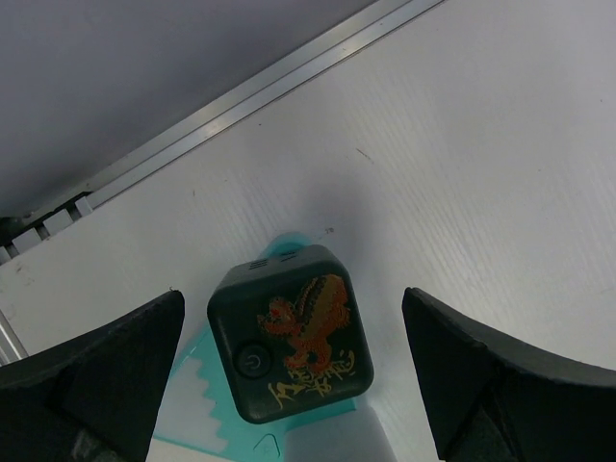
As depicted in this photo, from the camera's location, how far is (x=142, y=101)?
206 mm

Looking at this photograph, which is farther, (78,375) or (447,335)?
(447,335)

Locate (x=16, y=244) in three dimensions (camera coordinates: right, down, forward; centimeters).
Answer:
(-20.4, 0.7, 25.4)

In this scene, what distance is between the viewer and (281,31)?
202 mm

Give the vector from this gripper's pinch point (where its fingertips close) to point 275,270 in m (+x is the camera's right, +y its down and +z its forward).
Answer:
(-0.007, -0.010, 0.000)

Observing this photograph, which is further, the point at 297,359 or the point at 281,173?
the point at 281,173

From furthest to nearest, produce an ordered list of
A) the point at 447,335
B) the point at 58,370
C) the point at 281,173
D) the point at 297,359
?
1. the point at 281,173
2. the point at 297,359
3. the point at 447,335
4. the point at 58,370

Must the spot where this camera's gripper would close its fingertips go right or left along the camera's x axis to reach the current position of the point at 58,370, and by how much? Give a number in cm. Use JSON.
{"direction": "left", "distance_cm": 4.4}

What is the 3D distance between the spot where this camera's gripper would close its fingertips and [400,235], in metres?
0.095

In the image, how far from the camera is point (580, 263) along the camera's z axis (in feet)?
0.685

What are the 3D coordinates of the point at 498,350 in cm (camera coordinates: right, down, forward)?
(4.2, 2.7, 8.6)

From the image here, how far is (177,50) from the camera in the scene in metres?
0.179

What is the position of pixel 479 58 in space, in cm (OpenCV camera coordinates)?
(8.9, -9.5, 20.0)

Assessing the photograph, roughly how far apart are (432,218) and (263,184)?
0.101 metres

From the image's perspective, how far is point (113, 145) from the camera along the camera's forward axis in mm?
231

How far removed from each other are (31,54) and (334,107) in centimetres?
13.9

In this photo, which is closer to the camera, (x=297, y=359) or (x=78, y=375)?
(x=78, y=375)

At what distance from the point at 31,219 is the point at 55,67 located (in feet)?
0.481

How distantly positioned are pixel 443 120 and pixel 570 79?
0.068 metres

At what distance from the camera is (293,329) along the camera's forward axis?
0.140 metres

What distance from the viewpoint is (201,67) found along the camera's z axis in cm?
20.2

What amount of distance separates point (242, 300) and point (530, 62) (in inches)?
7.58

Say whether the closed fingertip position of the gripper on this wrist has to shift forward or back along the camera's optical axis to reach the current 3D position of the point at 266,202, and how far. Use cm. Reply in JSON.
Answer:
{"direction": "forward", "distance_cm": 7.7}

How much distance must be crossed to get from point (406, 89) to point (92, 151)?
0.627 feet

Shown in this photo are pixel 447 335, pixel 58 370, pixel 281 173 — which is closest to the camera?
pixel 58 370

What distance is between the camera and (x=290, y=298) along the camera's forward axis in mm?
139

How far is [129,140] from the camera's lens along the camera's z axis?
0.755ft
